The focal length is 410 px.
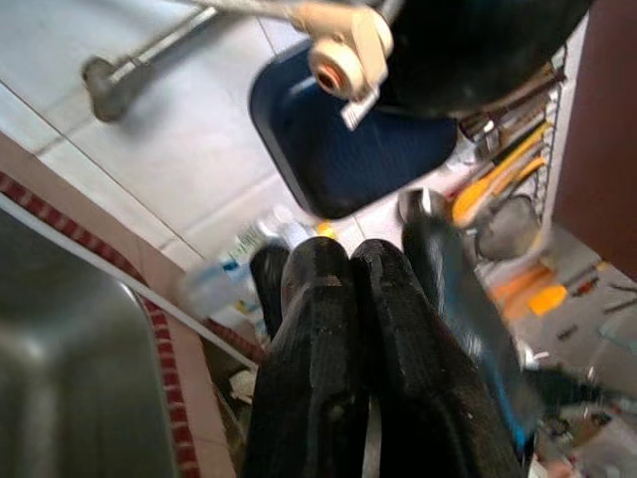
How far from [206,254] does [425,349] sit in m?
0.57

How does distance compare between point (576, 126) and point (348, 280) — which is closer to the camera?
point (348, 280)

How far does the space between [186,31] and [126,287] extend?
0.27m

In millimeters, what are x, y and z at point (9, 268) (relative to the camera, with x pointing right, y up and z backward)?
(-299, -27, -385)

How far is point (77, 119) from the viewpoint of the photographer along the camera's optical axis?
1.334ft

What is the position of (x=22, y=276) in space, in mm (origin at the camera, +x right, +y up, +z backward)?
(-294, -35, -395)

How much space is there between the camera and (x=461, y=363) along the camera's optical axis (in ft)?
0.20

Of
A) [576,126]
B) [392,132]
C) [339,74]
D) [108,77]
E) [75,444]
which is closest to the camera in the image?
[339,74]

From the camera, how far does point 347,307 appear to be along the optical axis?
69mm

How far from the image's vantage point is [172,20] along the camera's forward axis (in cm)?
36.5

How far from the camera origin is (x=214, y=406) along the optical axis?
1.514 feet

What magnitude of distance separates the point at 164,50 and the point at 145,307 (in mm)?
269

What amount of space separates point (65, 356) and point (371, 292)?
1.531 feet

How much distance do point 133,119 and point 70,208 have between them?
0.12 m

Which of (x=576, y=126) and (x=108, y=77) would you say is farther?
(x=576, y=126)

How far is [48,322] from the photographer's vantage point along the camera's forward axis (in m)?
0.43

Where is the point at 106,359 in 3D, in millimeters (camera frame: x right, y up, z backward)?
(-225, -125, -421)

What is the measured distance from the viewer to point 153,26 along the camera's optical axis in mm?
369

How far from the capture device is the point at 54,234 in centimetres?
37.8

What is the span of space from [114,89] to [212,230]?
0.27 metres

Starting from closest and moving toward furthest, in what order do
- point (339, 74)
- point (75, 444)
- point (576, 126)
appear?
point (339, 74), point (75, 444), point (576, 126)

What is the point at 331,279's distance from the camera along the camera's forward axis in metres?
0.08

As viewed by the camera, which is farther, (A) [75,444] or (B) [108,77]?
(A) [75,444]
